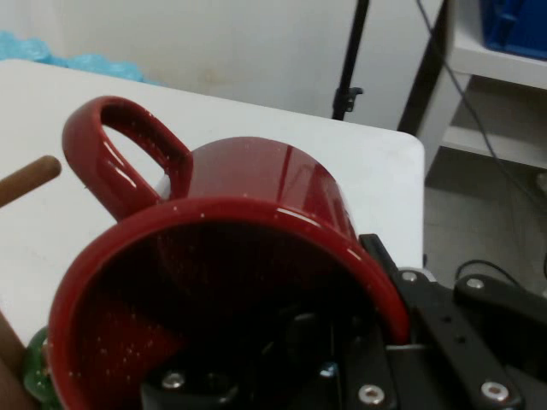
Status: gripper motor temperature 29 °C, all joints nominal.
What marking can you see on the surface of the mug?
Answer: It has small, pale speckles scattered over it.
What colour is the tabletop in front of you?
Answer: The tabletop is white.
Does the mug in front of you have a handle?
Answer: Yes, it does.
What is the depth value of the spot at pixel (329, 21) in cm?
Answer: Approx. 100.3 centimetres
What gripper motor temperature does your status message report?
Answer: 29 °C
